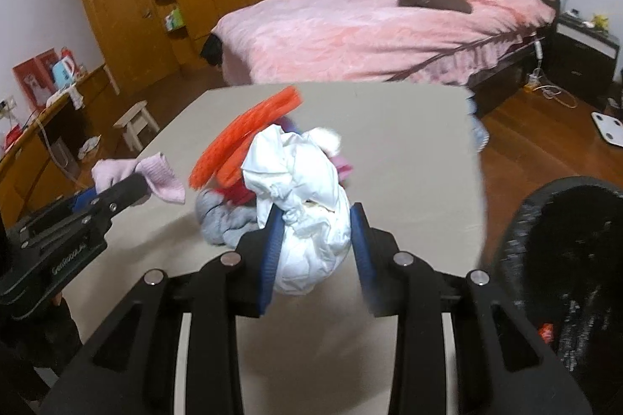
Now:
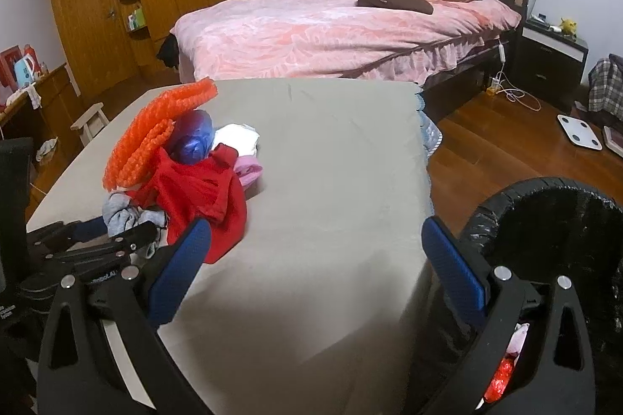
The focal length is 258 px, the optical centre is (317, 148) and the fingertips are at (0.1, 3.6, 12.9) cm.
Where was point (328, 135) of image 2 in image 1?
[399, 137]
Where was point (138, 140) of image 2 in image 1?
[234, 143]
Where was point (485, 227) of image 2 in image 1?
[525, 223]
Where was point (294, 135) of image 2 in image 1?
[368, 137]
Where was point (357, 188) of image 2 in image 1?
[430, 184]
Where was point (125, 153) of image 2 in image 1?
[218, 155]
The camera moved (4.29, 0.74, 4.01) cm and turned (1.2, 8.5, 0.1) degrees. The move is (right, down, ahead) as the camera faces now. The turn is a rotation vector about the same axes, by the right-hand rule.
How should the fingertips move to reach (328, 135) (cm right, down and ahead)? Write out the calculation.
Match in image 1: (399, 137)
Lens distortion: too large to triangulate
Estimated depth ≈ 28.8 cm
Right of the camera = (x - centre x) × depth / focal length = (328 - 317) × 28.8 / 258 = 1.2 cm
Down from the camera = (y - centre y) × depth / focal length = (135 - 148) × 28.8 / 258 = -1.5 cm
Offset = (right, down, depth) - fingertips = (1.2, -1.5, 28.8) - (0.1, 3.6, 12.9) = (1.1, -5.1, 15.9) cm
Would the fingertips close on that exact spot? no
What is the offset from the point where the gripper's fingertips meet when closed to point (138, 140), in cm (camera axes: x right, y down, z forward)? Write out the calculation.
Match in image 1: (234, 143)
Lens distortion: too large to triangulate
Estimated depth ≈ 17.7 cm
Right of the camera ≈ -14.9 cm
Down from the camera ≈ -0.7 cm
Offset = (right, down, depth) - fingertips = (-14.9, -0.7, 17.7) - (0.1, 3.6, 12.9) = (-15.0, -4.3, 4.8) cm
Would the fingertips close on that exact spot? no
